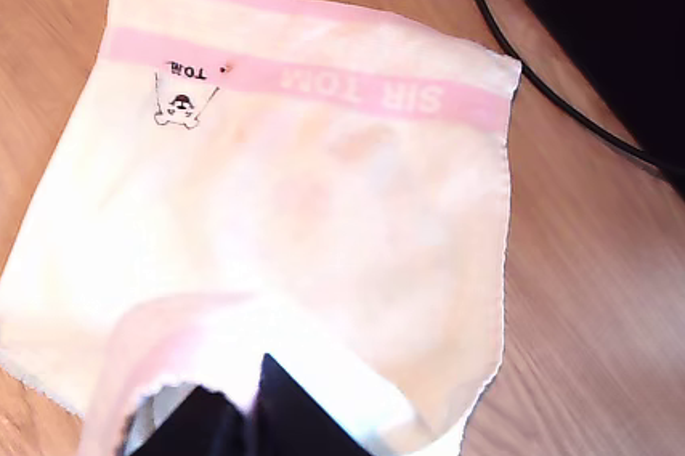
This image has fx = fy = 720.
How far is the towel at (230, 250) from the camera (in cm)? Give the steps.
Actual size ≈ 23.7 cm
Opposite edges: (28, 211), (502, 304)
Size in the image = √((502 - 28)² + (304 - 211)²) = 483 px
Depth = focal length · actual size / size in the image = 720 · 23.7 / 483 = 35.3 cm
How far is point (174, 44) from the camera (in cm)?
38.9
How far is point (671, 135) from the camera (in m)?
0.393
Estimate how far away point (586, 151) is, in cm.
39.3
